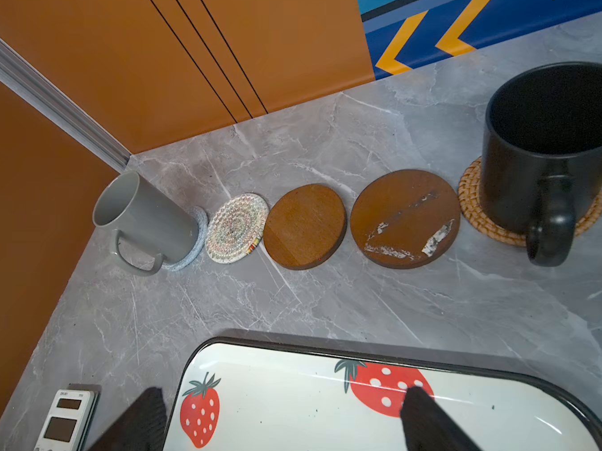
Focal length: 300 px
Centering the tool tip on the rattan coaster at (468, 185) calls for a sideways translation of 19 centimeters right.
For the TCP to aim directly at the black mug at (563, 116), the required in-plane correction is 22 centimeters right and 6 centimeters up.
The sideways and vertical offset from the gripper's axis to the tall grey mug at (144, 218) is 18 centimeters left and 7 centimeters down.
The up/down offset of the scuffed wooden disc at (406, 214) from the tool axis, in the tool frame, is 4 centimeters down.
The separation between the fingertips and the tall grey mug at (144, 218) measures 34 centimeters.
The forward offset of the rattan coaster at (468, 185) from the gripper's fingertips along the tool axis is 23 centimeters.
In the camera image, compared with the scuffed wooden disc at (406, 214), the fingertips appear lower.
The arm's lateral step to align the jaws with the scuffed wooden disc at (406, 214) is 13 centimeters right.
